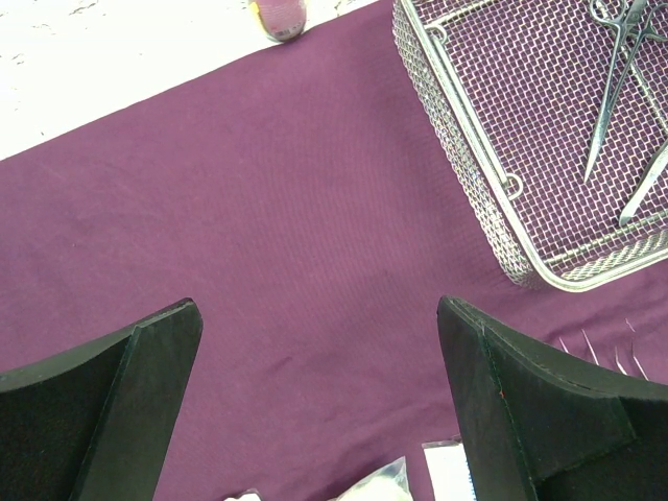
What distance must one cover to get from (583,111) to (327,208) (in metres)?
0.21

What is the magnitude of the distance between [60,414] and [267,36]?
0.33 meters

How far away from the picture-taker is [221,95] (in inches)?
12.84

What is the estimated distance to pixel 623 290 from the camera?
11.70 inches

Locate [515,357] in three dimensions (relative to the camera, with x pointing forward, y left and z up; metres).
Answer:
(0.088, -0.038, -0.022)

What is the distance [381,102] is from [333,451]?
0.27 meters

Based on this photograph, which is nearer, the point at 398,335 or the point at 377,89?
the point at 398,335

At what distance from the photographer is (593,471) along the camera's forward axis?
63 mm

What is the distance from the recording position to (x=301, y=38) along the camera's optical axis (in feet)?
1.08

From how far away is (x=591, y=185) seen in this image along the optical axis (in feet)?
1.01

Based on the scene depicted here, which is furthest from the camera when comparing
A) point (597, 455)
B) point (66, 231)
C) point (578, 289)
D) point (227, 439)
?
point (66, 231)

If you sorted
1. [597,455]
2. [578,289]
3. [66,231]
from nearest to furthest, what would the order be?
[597,455], [578,289], [66,231]

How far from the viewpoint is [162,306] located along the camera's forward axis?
0.31 m

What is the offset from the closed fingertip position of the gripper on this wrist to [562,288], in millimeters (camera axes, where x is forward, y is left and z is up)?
(85, -136, 0)

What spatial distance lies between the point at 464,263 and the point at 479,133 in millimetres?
98

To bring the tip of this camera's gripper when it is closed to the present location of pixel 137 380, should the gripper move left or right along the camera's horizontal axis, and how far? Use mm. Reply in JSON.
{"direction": "left", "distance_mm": 43}

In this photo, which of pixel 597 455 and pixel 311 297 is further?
pixel 311 297

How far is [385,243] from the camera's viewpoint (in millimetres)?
308

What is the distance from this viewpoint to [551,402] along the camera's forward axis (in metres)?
0.07

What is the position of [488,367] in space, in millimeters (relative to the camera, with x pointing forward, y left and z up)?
(101, -38, -28)

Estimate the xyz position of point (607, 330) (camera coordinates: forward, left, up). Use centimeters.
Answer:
(29.5, -19.7, -5.4)

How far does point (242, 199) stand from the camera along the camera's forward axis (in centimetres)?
31.6

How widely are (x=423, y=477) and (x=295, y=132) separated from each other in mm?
273

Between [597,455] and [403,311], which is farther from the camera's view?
[403,311]

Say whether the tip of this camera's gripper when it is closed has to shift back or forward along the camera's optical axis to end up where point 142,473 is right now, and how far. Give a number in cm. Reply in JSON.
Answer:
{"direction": "back", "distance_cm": 4.5}

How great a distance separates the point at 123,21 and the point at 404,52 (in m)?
0.24

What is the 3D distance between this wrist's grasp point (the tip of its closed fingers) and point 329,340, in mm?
158
